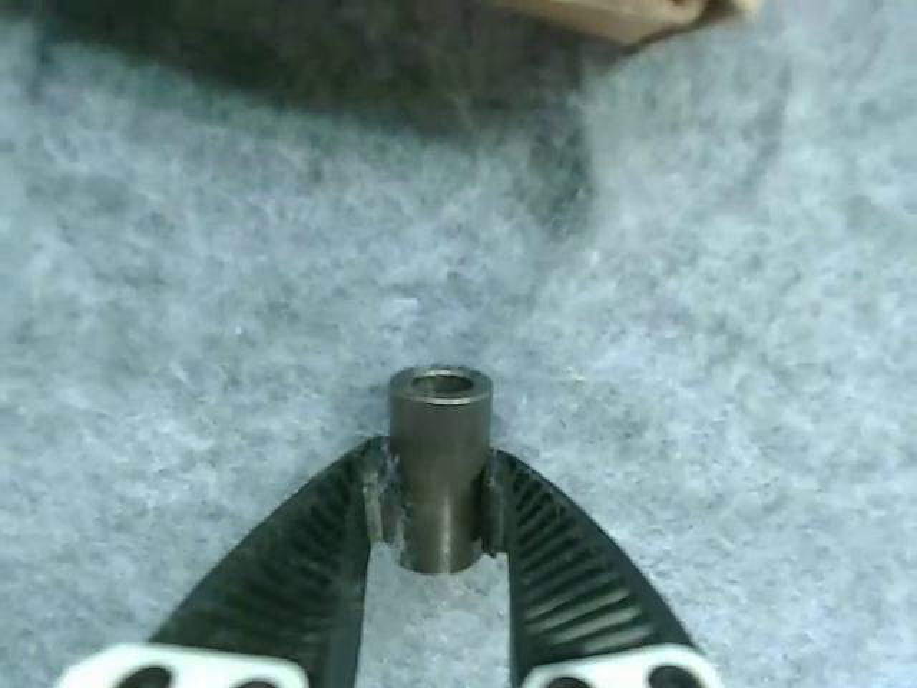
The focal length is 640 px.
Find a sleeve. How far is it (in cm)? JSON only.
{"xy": [437, 466], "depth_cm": 10.9}
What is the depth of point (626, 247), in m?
0.110
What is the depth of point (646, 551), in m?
0.130
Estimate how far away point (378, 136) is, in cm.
10.7
